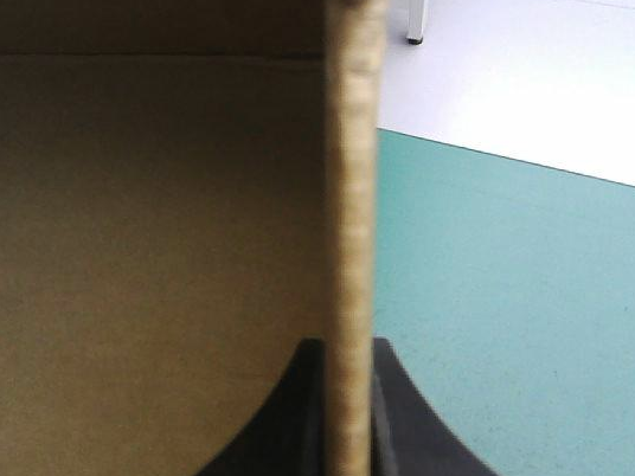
1. Please report the distance between the lens and the point at (598, 264). Answer in a sentence.
The camera is separated from the point at (598, 264) by 50.8 cm.
2. Is the separation between the point at (314, 475) and the camera under 4.5 cm? Reply YES or NO.
NO
3. Depth to the point at (627, 275), please. Answer in a sentence.
The point at (627, 275) has a depth from the camera of 50.0 cm.
4. What's the camera depth reading for the point at (401, 325)? Answer in a sentence.
The point at (401, 325) has a depth from the camera of 48.5 cm.
